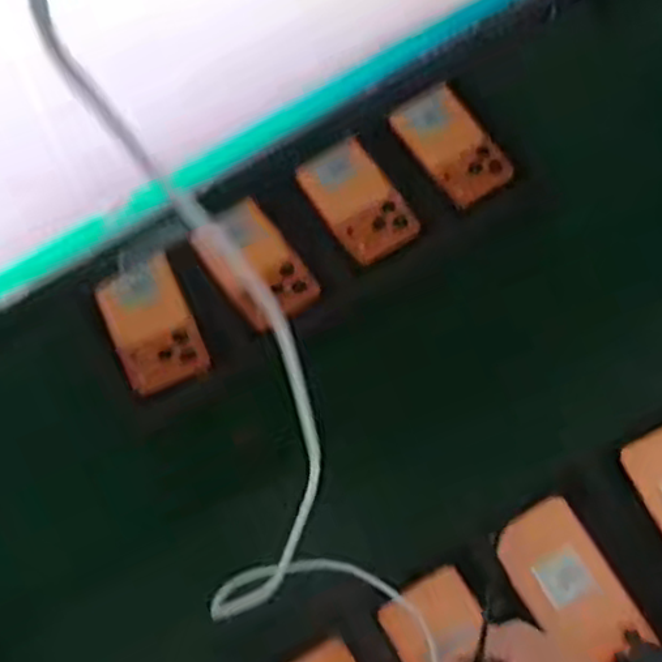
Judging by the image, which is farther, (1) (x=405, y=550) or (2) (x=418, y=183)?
(2) (x=418, y=183)

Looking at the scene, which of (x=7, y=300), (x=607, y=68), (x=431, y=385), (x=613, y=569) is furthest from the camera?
(x=607, y=68)

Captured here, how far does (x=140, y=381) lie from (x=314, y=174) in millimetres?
274

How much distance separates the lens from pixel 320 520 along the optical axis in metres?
0.71

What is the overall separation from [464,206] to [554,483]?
301 mm

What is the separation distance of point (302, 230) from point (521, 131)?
25.4 cm

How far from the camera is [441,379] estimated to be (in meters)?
0.77

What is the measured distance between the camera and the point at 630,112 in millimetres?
876

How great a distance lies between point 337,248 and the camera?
0.84 metres

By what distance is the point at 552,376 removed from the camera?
756mm

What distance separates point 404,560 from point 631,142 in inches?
19.50

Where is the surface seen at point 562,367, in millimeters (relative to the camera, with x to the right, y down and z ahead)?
(209, 33, 760)

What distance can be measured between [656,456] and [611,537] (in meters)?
0.08

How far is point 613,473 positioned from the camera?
71.6cm

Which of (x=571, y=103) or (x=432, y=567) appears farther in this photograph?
(x=571, y=103)

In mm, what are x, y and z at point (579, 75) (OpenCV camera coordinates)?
(249, -255, 872)

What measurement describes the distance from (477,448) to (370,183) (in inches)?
11.71

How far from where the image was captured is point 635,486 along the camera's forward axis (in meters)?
0.71

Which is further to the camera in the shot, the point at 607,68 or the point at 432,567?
the point at 607,68

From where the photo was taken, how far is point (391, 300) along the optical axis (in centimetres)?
81.4

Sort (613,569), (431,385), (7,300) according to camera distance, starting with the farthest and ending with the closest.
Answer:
(431,385) > (613,569) > (7,300)

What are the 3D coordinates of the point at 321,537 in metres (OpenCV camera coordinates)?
(-0.007, 0.173, 0.701)

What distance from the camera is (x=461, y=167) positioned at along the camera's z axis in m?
0.88
